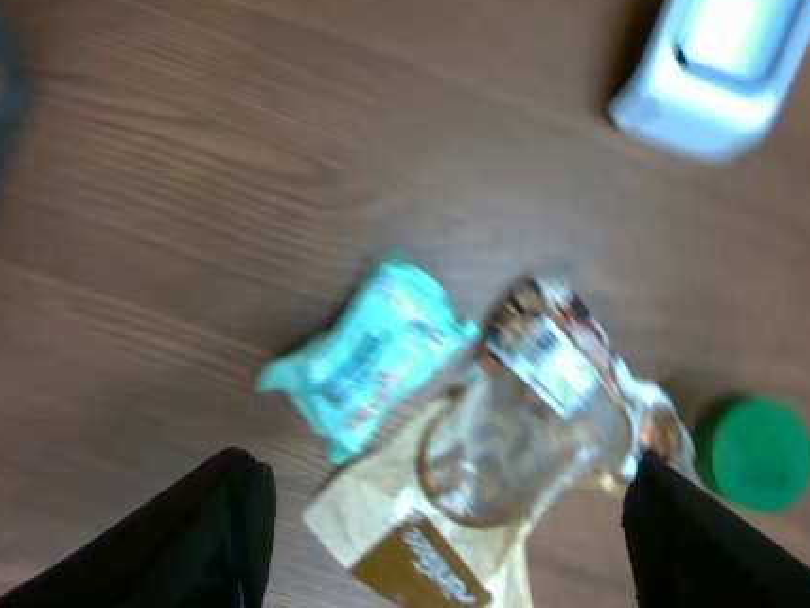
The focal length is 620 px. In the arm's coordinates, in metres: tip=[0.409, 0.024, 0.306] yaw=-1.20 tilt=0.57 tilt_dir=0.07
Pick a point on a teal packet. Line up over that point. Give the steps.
Teal packet: at (364, 364)
Where the gripper would land: (353, 364)
Offset right in the image ~ 0.006 m
Offset up in the image ~ 0.000 m
Image right, in the arm's axes = (cos(yaw), sin(yaw)) = (cos(-1.20), sin(-1.20)) = (0.362, -0.932)
Image up, in the arm's axes = (-sin(yaw), cos(yaw)) = (0.932, 0.362)
Move = offset right * image right + offset up * image up = 0.006 * (0.362, -0.932) + 0.000 * (0.932, 0.362) = (0.002, -0.006) m
Goal = tip + move = (0.409, 0.024) + (0.002, -0.006) = (0.411, 0.018) m
Distance to move = sqrt(0.002**2 + (-0.006)**2) = 0.006 m
Lined up before the move (within 0.02 m)? 0.006 < 0.02, so yes
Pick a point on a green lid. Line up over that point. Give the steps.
Green lid: at (752, 436)
Where the gripper would land: (353, 364)
Offset right in the image ~ 0.225 m
Offset up in the image ~ -0.038 m
Image right, in the arm's axes = (cos(yaw), sin(yaw)) = (cos(-1.20), sin(-1.20)) = (0.362, -0.932)
Image up, in the arm's axes = (-sin(yaw), cos(yaw)) = (0.932, 0.362)
Move = offset right * image right + offset up * image up = 0.225 * (0.362, -0.932) + (-0.038) * (0.932, 0.362) = (0.046, -0.223) m
Goal = tip + move = (0.409, 0.024) + (0.046, -0.223) = (0.455, -0.199) m
Distance to move = sqrt(0.046**2 + (-0.223)**2) = 0.228 m
Lined up before the move (within 0.02 m)? 0.228 >= 0.02, so no
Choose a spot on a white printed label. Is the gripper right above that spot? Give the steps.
White printed label: at (545, 362)
Where the gripper would land: (353, 364)
Offset right in the image ~ 0.118 m
Offset up in the image ~ 0.002 m
Image right, in the arm's axes = (cos(yaw), sin(yaw)) = (cos(-1.20), sin(-1.20)) = (0.362, -0.932)
Image up, in the arm's axes = (-sin(yaw), cos(yaw)) = (0.932, 0.362)
Move = offset right * image right + offset up * image up = 0.118 * (0.362, -0.932) + 0.002 * (0.932, 0.362) = (0.045, -0.109) m
Goal = tip + move = (0.409, 0.024) + (0.045, -0.109) = (0.454, -0.085) m
Distance to move = sqrt(0.045**2 + (-0.109)**2) = 0.118 m
Lined up (within 0.02 m)? 0.118 >= 0.02, so no
